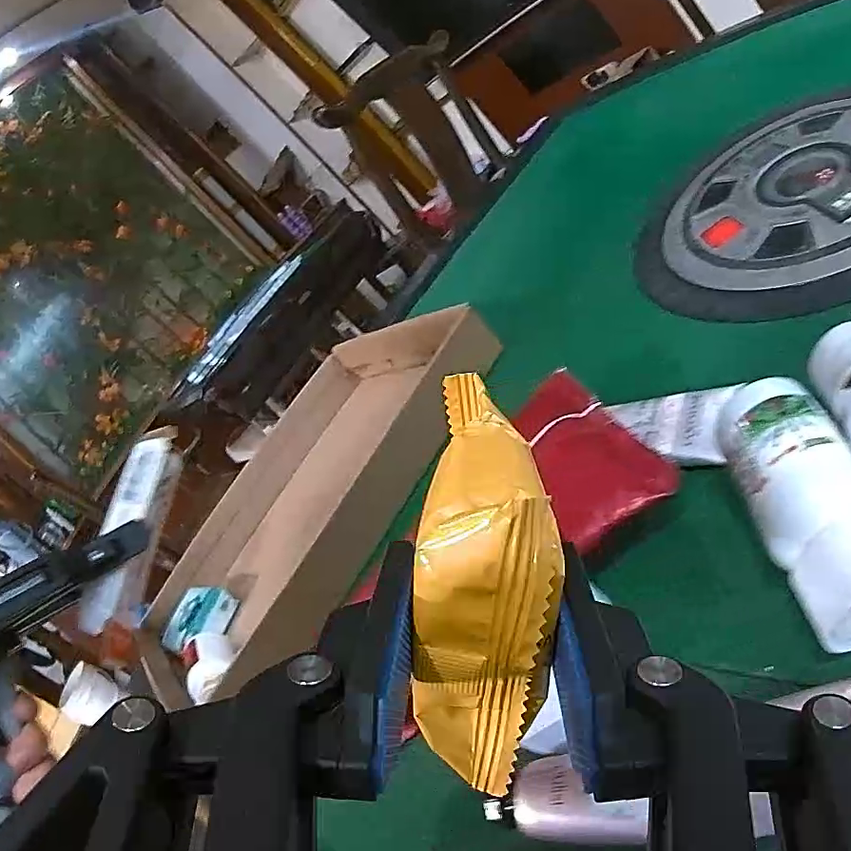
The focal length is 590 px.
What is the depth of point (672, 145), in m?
0.423
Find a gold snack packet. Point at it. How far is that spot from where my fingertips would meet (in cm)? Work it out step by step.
Where the fingertips would meet: pixel (479, 568), depth ~ 12.9 cm
Gold snack packet: pixel (484, 569), depth ~ 9.5 cm
Forward = object depth - fingertip depth = 9.5 - 12.9 = -3.4 cm
Right of the fingertips ~ 0.1 cm
Down from the fingertips ~ -1.0 cm
Distance = sqrt(forward**2 + right**2 + down**2) = sqrt((-3.4)**2 + 0.1**2 + (-1.0)**2) = 3.5 cm
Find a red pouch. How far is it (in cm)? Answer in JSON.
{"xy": [598, 464], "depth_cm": 19.6}
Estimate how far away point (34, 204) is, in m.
2.394
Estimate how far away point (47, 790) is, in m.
0.047
